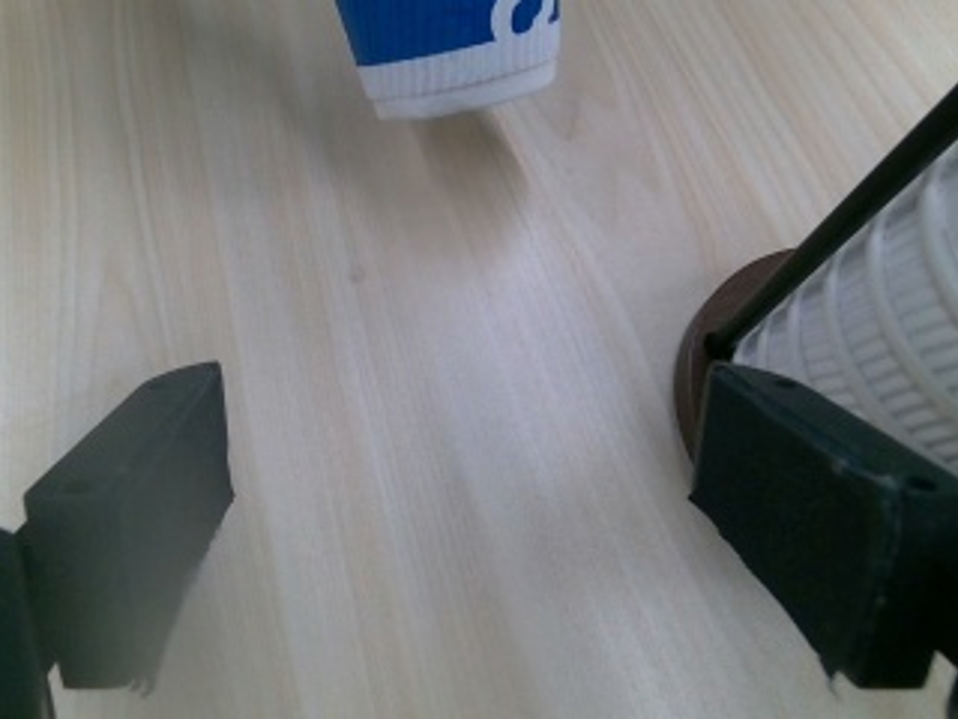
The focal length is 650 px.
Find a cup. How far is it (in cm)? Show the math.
Pixel: (453, 55)
Edges: (357, 59), (555, 59)
Span in the image = 555 - 357 = 198 px
True span ≈ 5.6 cm
Depth = focal length × true span / span in the image = 650 × 5.6 / 198 = 18.4 cm
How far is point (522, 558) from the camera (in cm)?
17.9
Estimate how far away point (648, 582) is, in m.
0.18
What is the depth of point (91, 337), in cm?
20.5
